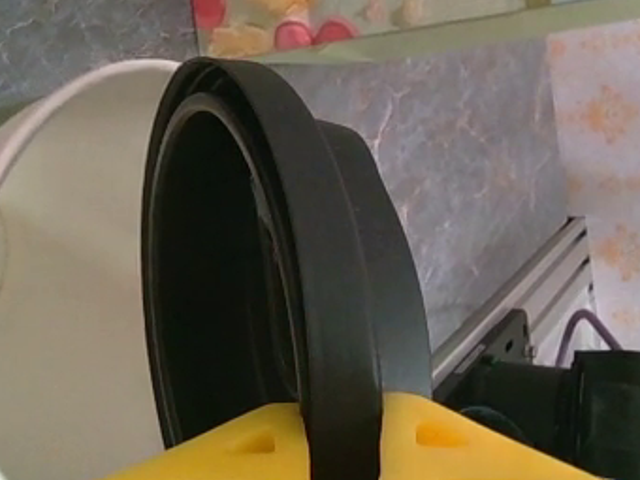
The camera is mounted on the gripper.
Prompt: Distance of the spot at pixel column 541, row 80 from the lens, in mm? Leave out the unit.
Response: 660

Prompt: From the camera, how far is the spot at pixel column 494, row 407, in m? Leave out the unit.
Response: 0.489

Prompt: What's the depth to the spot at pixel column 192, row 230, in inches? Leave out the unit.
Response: 6.0

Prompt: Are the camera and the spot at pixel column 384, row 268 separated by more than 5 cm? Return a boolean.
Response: true

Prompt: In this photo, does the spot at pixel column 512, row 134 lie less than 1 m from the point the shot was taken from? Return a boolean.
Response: true

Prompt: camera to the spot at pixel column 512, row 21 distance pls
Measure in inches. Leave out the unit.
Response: 9.0

